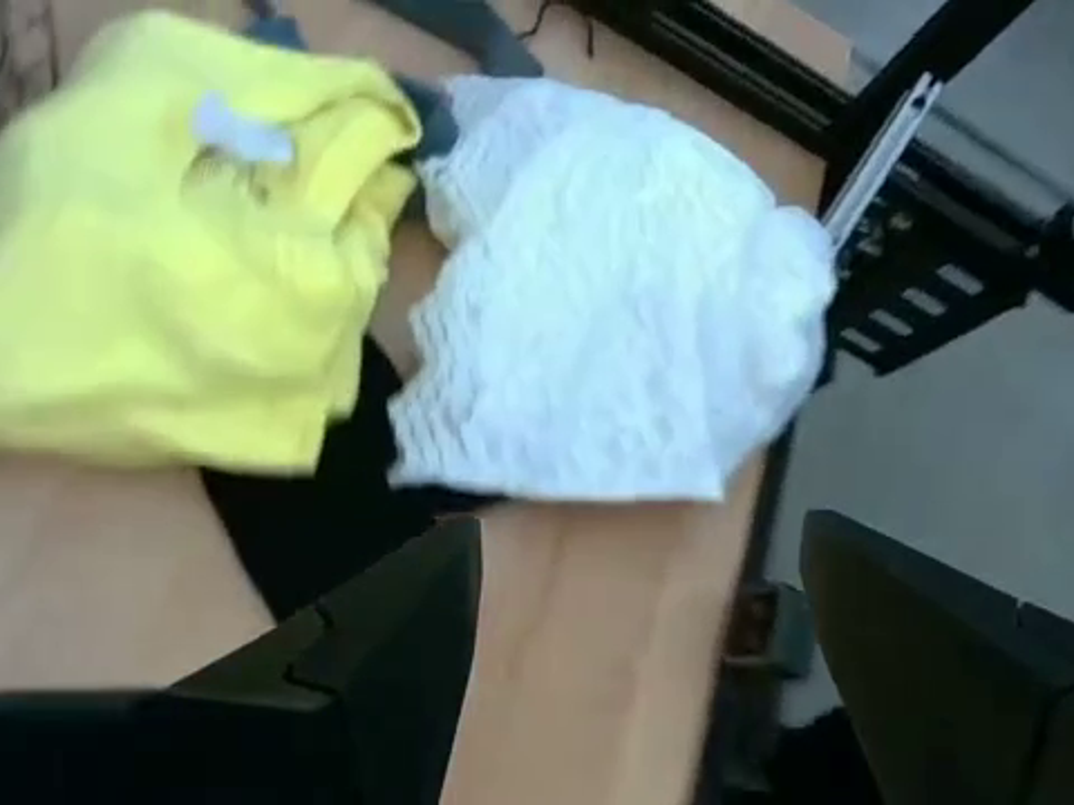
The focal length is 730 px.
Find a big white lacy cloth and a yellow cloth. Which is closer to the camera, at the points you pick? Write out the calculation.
Big white lacy cloth: pixel (609, 314), depth ≈ 39.8 cm
Yellow cloth: pixel (139, 247), depth ≈ 30.4 cm
Compare the depths: 30.4 < 39.8
Closer: yellow cloth
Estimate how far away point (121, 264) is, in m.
0.302
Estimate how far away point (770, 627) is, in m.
0.397
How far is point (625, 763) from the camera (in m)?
0.384
